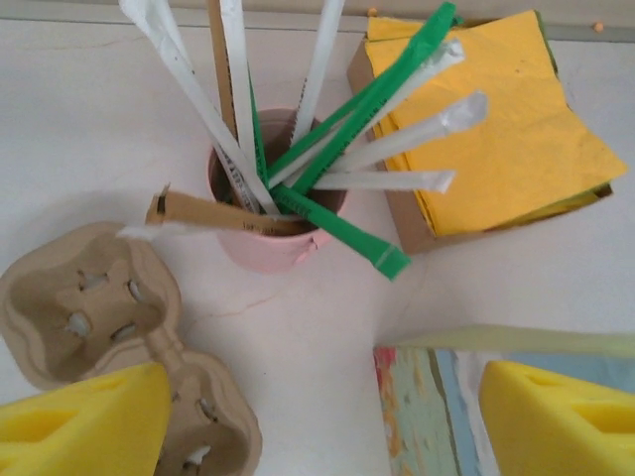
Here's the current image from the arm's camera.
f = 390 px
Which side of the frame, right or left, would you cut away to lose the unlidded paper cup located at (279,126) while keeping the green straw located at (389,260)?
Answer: left
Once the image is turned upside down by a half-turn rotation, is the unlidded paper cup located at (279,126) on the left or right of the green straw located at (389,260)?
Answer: right
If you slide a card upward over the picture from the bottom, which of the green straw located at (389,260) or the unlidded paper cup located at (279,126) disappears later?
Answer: the unlidded paper cup
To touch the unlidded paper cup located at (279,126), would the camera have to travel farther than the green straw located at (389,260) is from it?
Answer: yes
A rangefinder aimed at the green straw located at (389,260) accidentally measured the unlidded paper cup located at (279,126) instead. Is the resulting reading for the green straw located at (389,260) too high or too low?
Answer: too high
